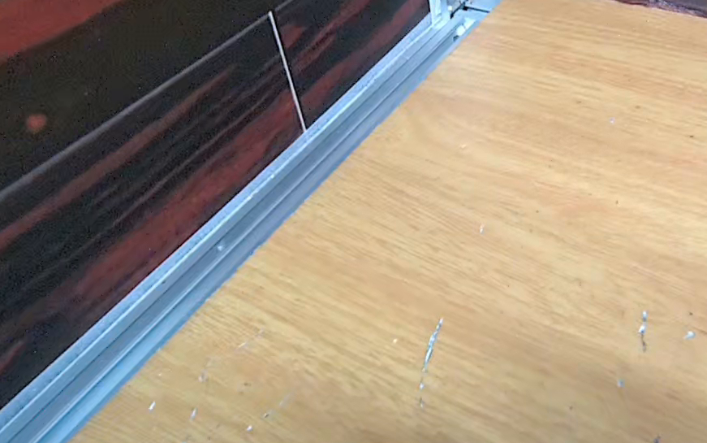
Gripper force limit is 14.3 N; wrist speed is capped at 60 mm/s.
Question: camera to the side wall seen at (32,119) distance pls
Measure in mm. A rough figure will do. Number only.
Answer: 283

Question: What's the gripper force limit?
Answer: 14.3 N

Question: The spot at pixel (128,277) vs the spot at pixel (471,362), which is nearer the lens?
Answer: spot at pixel (471,362)

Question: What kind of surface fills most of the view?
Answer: Light brown wood-grain, with chips and scratches

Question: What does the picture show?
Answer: A scuffed, light wood-grain surface meets a grey metal track running along a dark, reddish-streaked panel.

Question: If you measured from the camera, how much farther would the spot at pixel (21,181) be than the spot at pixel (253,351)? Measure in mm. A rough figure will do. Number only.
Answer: 44

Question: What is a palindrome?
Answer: A palindrome is a word or phrase that reads the same forwards and backwards, such as "level".

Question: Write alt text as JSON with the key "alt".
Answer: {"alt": "Worn wood-look surface beside a metal rail and a dark red and black panel"}

